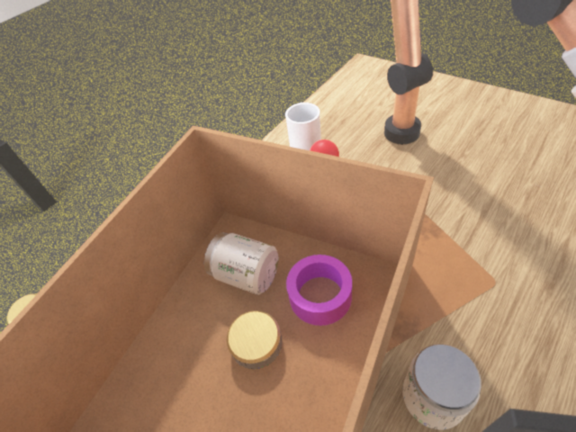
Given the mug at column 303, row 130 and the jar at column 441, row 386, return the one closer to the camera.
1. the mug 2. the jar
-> 2
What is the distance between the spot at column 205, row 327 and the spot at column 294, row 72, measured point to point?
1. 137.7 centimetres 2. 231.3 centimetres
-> 2
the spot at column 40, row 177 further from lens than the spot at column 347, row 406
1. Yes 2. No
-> 1
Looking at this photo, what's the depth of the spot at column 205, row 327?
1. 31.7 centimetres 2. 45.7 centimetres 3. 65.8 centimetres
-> 3
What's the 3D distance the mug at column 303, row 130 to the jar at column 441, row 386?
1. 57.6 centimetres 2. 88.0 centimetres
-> 1
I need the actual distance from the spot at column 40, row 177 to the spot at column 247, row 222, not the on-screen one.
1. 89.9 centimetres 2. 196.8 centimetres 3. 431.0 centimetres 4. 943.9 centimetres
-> 2
